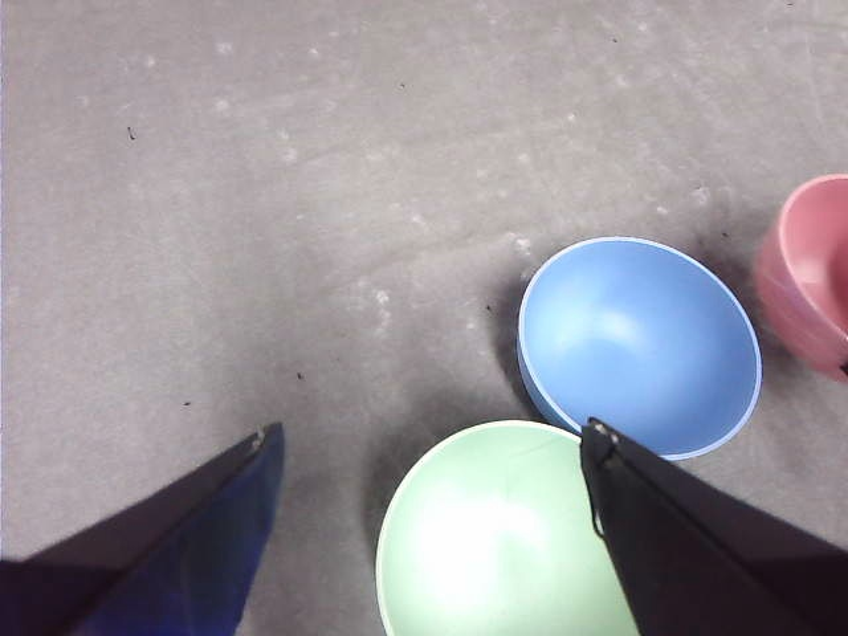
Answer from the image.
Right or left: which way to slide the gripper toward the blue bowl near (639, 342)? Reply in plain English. In the photo, the blue bowl near (639, 342) is found to the right of the gripper.
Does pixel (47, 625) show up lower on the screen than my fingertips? Yes.
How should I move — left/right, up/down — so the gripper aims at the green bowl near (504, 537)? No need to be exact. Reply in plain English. The alignment correction needed for the green bowl near (504, 537) in the gripper's own frame is 4 centimeters right and 19 centimeters down.
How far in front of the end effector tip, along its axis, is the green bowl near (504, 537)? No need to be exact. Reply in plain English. The along-axis distance from the fingertips to the green bowl near (504, 537) works out to 19 centimeters.
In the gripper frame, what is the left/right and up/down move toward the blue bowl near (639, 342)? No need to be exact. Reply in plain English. The alignment correction needed for the blue bowl near (639, 342) in the end effector's frame is 15 centimeters right and 10 centimeters down.
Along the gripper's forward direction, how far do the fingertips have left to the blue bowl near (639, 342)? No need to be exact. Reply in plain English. Along the gripper's pointing direction, the blue bowl near (639, 342) lies ahead of the fingertips by 29 centimeters.
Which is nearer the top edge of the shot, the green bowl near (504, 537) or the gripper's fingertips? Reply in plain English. The gripper's fingertips are closer to the top edge than the green bowl near (504, 537).
